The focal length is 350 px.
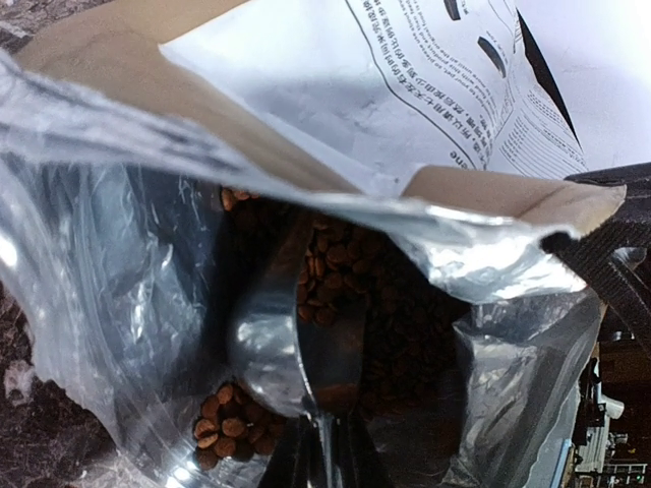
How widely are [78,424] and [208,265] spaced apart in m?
0.078

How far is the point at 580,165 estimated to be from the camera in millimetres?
190

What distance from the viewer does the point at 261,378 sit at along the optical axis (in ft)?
0.315

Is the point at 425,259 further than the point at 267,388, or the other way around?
the point at 267,388

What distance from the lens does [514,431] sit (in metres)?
0.091

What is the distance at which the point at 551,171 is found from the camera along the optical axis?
0.186 m

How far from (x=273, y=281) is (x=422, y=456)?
0.096 meters

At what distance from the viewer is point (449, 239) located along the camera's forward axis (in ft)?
0.207

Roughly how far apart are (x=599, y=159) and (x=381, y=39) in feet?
2.026

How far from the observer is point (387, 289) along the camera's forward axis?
155 mm

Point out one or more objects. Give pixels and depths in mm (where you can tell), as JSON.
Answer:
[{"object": "metal scoop", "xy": [300, 346]}, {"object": "little pet food", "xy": [346, 275], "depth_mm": 151}]

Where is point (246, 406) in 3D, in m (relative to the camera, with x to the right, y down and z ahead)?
(-0.028, 0.063, 0.126)

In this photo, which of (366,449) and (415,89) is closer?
(366,449)

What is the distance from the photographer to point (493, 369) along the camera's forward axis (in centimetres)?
10.3

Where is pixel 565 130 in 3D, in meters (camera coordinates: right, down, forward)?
(0.181, -0.084, 0.201)

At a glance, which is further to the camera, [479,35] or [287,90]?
[479,35]

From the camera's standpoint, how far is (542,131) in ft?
0.644

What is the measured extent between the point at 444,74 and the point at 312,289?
9.6 centimetres
